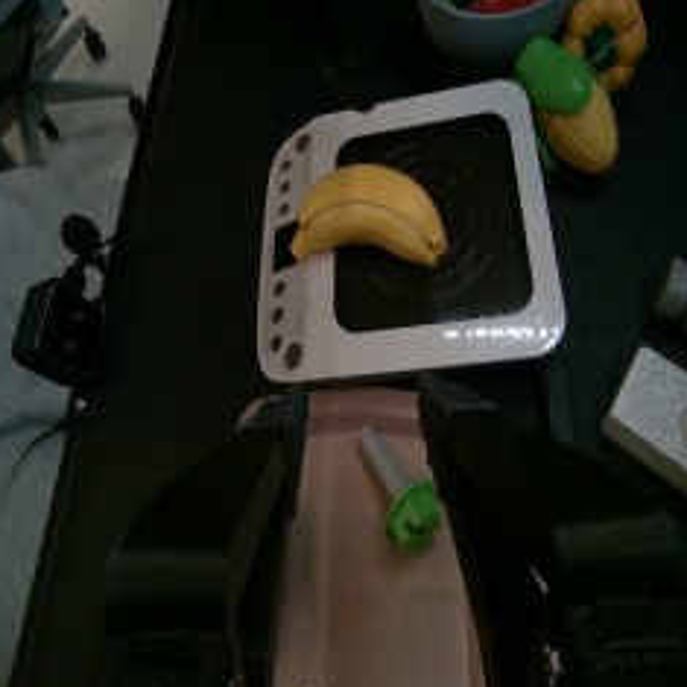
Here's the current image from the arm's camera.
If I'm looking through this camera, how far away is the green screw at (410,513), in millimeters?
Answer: 234mm
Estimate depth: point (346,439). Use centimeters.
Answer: 28.3cm
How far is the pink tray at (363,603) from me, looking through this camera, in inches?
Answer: 9.8in
